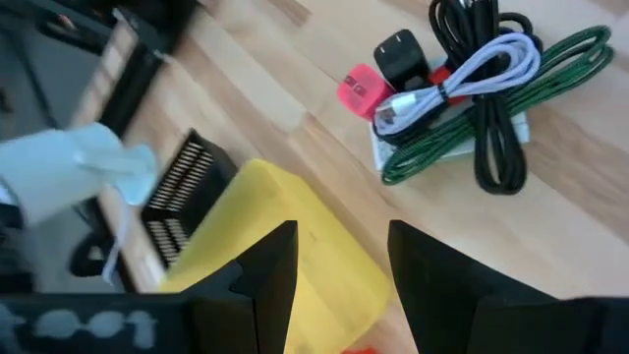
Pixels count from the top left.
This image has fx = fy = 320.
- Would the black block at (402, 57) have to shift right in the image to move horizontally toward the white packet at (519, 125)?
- yes
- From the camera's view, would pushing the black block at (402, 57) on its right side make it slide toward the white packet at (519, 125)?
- no
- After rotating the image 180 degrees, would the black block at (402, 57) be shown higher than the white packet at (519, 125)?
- no
